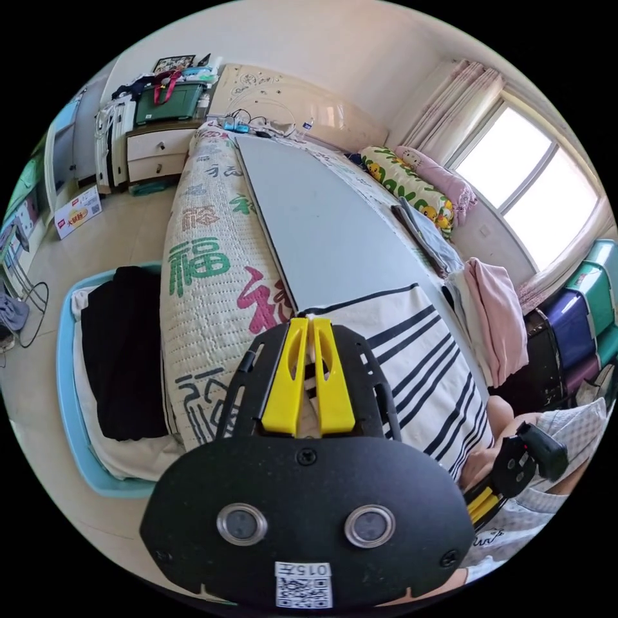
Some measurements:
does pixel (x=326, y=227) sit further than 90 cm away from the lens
no
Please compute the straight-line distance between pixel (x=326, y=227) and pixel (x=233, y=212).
24.5 cm
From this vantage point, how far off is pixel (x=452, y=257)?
79.4 cm
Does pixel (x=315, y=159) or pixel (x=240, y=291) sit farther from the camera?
pixel (x=315, y=159)
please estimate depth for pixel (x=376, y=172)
146.5 cm
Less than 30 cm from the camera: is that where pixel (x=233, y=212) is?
no
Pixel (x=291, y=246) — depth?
34.9 cm
